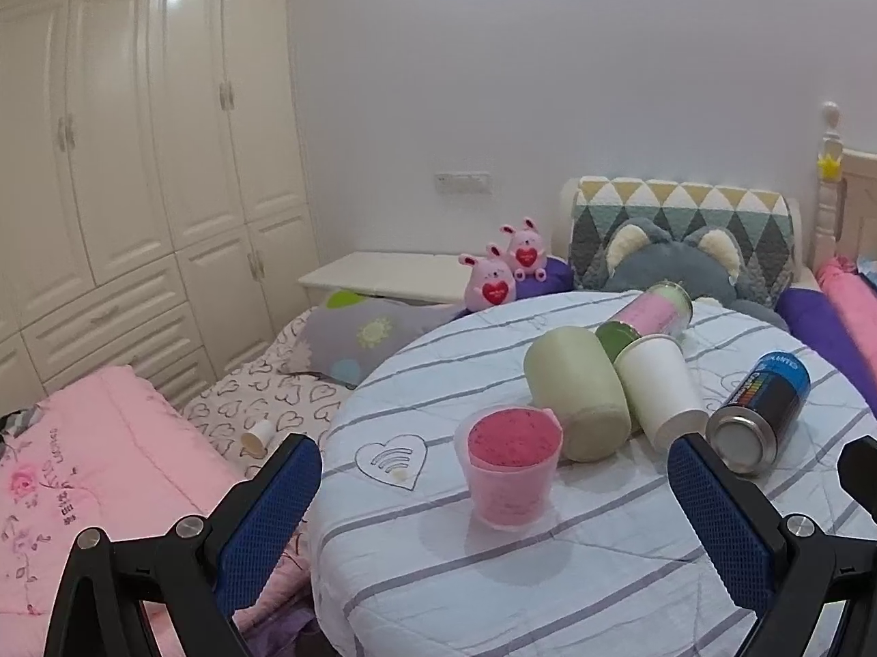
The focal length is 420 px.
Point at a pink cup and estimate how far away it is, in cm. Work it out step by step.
Pixel: (506, 447)
Opposite edges: (467, 480), (560, 450)
Size in the image = √((560 − 467)² + (480 − 450)²) = 98 px
Actual size ≈ 6.3 cm
Distance = focal length × actual size ÷ size in the image = 420 × 6.3 ÷ 98 = 27.0 cm
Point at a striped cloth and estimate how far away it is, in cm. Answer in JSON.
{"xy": [590, 629], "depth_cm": 18.9}
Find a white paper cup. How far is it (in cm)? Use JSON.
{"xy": [658, 383], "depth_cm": 32.6}
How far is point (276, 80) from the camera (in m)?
1.652
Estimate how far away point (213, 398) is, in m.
1.187
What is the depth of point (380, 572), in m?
0.238
